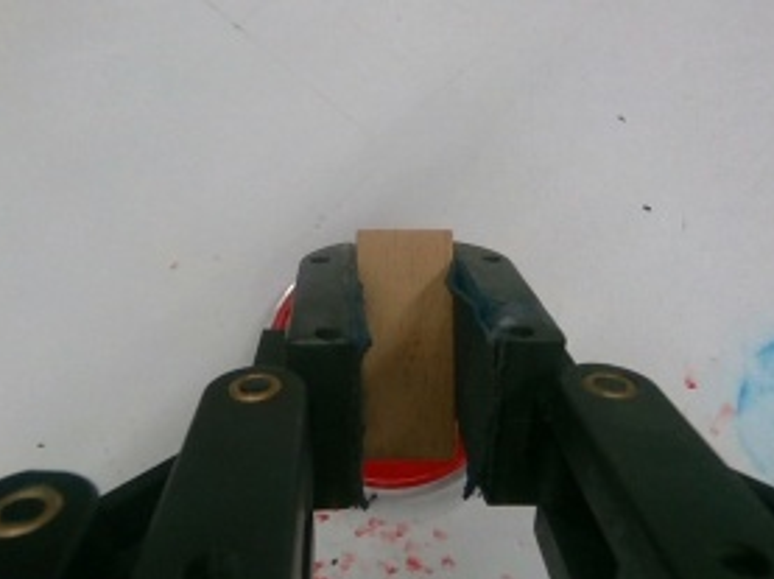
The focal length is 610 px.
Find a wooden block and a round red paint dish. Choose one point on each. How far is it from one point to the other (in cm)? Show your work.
Wooden block: pixel (403, 258), depth ≈ 10.3 cm
Round red paint dish: pixel (392, 474), depth ≈ 17.8 cm
Offset in the image plane ≈ 5.3 cm
Depth offset = 17.8 − 10.3 = 7.5 cm
Total distance = √(offset in the image plane² + depth offset²) = √(5.3² + 7.5²) = 9.2 cm
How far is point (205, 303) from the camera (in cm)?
21.2
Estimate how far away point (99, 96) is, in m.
0.235
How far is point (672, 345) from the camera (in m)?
0.191
